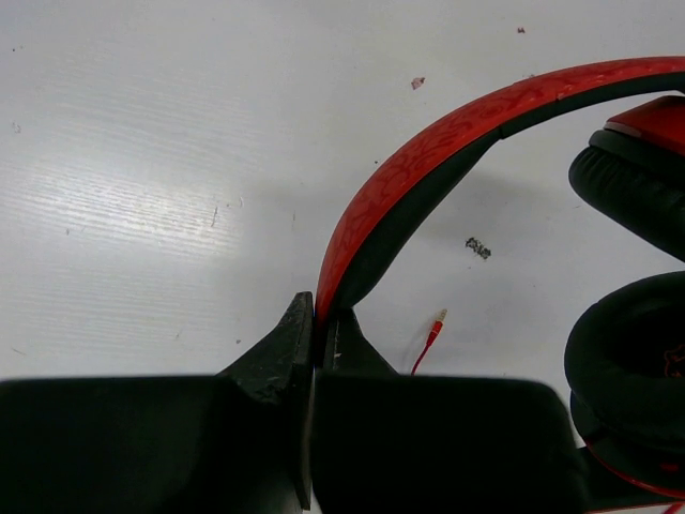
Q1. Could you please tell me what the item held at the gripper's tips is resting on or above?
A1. The red and black headphones are on a white tabletop.

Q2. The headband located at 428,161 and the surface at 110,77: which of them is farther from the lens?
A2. The surface at 110,77.

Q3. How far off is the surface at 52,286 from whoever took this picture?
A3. 32.0 centimetres.

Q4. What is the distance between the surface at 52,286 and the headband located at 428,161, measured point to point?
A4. 32.7 centimetres.

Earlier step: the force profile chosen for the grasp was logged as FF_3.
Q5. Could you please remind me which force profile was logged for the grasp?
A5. FF_3

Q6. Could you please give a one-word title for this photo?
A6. Headphones

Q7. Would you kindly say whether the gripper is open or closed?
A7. The gripper is closed on the headband.

